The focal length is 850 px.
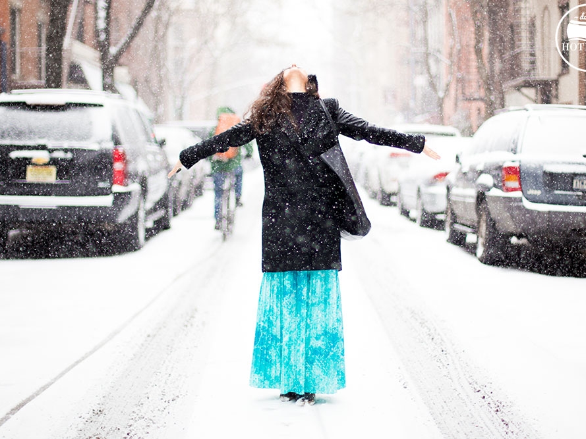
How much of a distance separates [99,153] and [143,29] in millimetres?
37572

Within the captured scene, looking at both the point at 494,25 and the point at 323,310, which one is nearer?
the point at 323,310

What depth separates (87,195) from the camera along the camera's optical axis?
10.3 meters

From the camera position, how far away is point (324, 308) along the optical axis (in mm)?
4488

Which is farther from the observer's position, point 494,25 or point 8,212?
point 494,25

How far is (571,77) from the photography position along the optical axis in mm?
26472

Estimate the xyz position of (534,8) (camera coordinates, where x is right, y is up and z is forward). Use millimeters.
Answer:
(8477, 7412, 29942)

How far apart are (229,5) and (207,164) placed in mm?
19166

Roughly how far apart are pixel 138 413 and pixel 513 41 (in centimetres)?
2980

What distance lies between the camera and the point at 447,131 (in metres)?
18.5

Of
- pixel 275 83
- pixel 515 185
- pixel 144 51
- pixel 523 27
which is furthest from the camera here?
pixel 144 51

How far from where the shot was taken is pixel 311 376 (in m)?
4.51

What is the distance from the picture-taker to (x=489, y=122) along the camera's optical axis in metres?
11.9

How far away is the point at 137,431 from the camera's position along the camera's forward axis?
13.7ft

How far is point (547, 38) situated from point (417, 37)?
27.9m

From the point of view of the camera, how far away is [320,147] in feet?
14.5

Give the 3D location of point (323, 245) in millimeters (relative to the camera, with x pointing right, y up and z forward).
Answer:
(160, -139, 4491)

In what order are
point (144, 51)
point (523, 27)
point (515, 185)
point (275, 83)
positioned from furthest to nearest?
1. point (144, 51)
2. point (523, 27)
3. point (515, 185)
4. point (275, 83)

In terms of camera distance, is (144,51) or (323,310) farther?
(144,51)

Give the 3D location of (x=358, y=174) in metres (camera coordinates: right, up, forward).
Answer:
(2.08, 1.42, 26.97)

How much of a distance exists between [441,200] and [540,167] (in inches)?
190

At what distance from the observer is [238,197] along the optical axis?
45.6 feet

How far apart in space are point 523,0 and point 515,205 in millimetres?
22346
